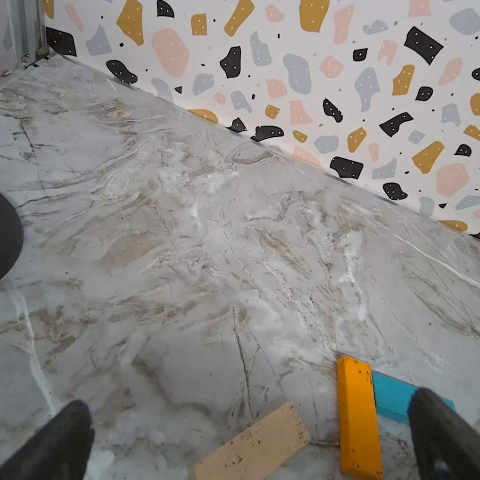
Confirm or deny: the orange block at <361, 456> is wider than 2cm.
yep
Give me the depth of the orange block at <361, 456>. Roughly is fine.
0.25m
